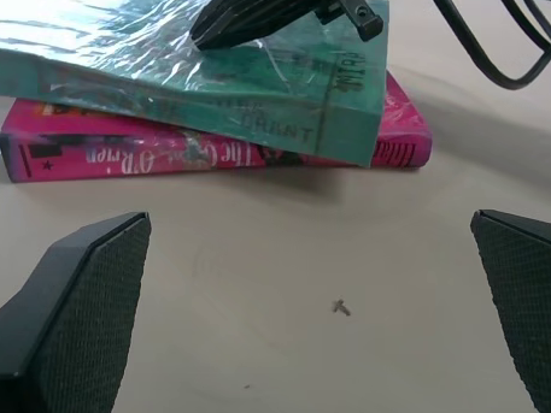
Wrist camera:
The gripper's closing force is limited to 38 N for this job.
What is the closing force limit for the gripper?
The gripper's closing force is limited to 38 N.
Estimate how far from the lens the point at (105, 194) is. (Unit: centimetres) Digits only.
22.1
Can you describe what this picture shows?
A teal book in a shiny clear cover lies on top of a pink book on a pale surface, with a black object and cable above and two dark gripper fingers at the sides.
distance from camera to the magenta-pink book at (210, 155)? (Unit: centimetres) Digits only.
23.7
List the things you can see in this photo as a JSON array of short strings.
["teal book with a shiny clear cover", "pink book", "black object with a cable", "pale tabletop", "two dark gripper fingers", "small dark specks"]
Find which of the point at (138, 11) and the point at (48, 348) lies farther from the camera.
point at (138, 11)
